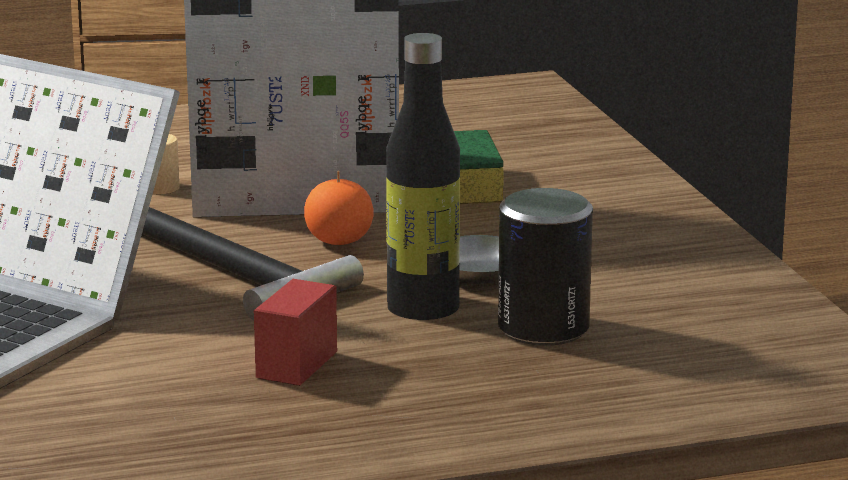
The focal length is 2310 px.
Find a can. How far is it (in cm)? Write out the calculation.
Location: (544, 266)
Edges: (544, 345), (546, 188)
Apparent size = √((546 − 544)² + (345 − 188)²) = 157 px
Real size ≈ 12.6 cm
Depth = focal length × real size ÷ apparent size = 2310 × 12.6 ÷ 157 = 185.4 cm
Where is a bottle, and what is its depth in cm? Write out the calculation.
Location: (423, 192)
Edges: (423, 33), (423, 319)
Apparent size = 319 − 33 = 286 px
Real size ≈ 23.6 cm
Depth = focal length × real size ÷ apparent size = 2310 × 23.6 ÷ 286 = 190.6 cm
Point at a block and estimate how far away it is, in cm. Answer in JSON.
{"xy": [295, 331], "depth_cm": 175.7}
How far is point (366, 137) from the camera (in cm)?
209.5
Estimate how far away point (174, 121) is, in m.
2.370
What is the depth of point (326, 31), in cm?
205.6
